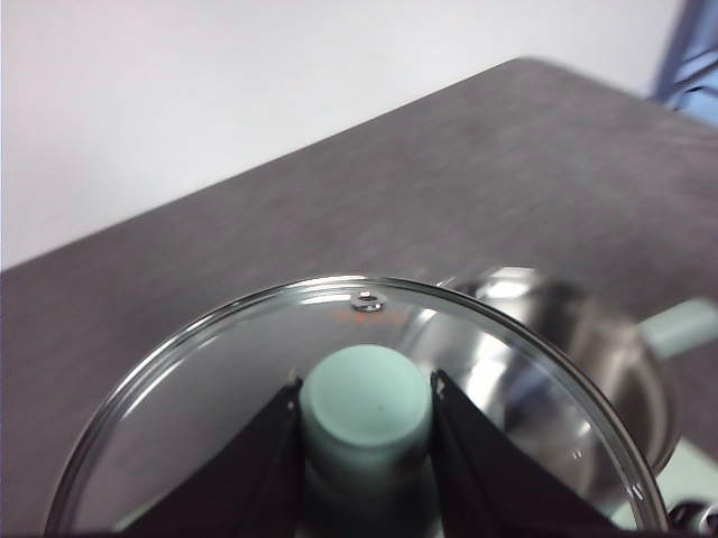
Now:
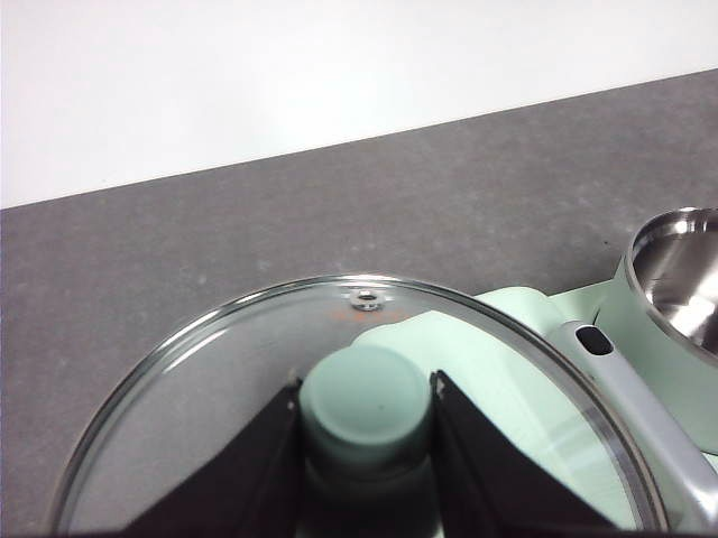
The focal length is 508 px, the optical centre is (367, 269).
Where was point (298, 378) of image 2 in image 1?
moved
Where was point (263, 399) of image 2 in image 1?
moved
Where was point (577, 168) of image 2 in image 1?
[355, 213]
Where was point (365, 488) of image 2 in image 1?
moved
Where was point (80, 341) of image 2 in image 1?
out of view
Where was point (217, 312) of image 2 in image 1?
moved
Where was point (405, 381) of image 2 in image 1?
moved
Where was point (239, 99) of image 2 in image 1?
out of view
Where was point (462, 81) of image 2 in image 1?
[211, 139]
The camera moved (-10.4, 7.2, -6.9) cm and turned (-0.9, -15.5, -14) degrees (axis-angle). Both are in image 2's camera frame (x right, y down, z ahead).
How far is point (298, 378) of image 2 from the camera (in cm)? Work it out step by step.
In image 1: it moved, so can't triangulate
Estimated depth ≈ 16.2 cm
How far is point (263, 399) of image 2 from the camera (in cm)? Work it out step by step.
In image 1: it moved, so can't triangulate
Estimated depth ≈ 16.0 cm
